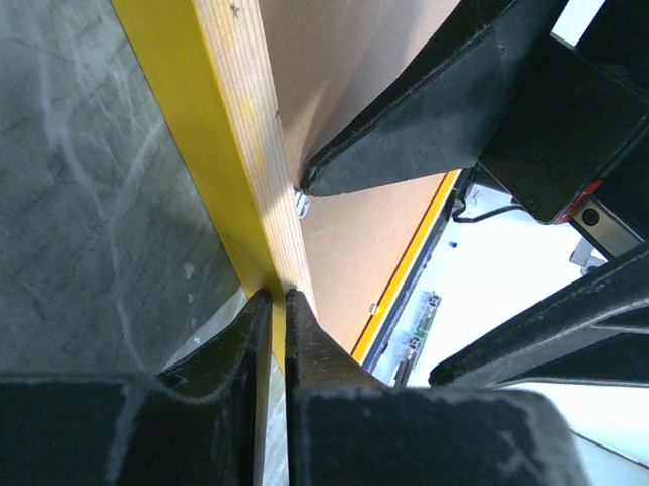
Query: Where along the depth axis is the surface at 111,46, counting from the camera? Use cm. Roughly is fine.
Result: 7 cm
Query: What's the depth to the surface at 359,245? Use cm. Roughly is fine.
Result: 26 cm
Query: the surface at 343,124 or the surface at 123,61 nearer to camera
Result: the surface at 123,61
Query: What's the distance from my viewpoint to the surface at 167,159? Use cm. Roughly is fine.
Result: 10 cm
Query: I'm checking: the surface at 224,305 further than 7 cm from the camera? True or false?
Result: true
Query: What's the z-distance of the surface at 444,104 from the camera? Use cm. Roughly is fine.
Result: 14 cm
